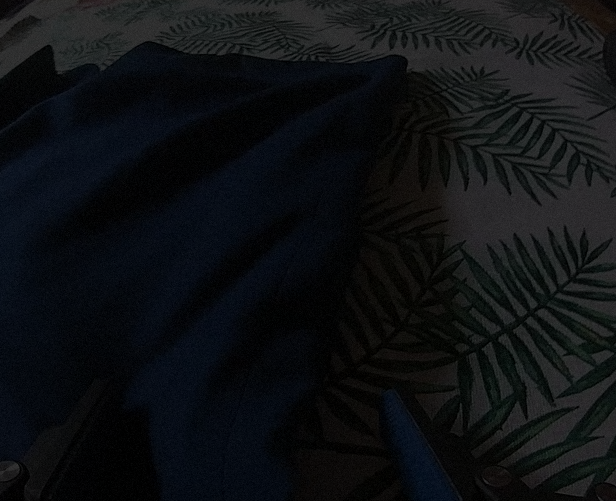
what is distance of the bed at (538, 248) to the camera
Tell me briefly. Approximately 169 mm.
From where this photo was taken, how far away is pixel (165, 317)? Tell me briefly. 126 mm.
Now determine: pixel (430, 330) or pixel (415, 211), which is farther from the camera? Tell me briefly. Pixel (415, 211).
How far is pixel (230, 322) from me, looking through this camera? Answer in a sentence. It's about 121 mm away.
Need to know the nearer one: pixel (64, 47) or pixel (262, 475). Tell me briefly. pixel (262, 475)
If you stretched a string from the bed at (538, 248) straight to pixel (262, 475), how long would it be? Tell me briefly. 148 mm
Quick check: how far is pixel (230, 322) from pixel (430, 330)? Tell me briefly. Roughly 74 mm.
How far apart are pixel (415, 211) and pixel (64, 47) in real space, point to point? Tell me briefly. Looks like 560 mm.
